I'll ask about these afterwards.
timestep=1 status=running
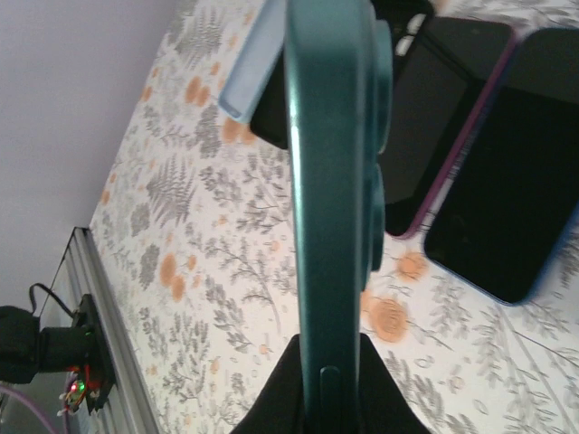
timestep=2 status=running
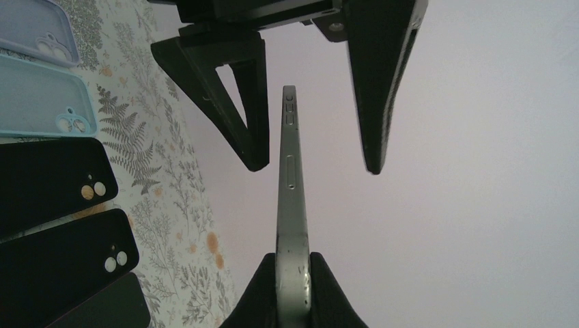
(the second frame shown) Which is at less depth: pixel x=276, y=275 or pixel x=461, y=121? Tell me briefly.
pixel x=276, y=275

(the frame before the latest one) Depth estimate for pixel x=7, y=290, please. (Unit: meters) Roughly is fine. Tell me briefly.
0.83m or so.

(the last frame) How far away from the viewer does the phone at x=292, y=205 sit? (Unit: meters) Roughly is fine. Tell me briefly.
About 0.09m.

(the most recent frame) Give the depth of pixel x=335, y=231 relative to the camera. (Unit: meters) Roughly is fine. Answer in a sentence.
It's about 0.55m away.

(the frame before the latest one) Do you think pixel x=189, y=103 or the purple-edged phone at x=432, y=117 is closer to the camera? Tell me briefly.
The purple-edged phone at x=432, y=117, by the look of it.

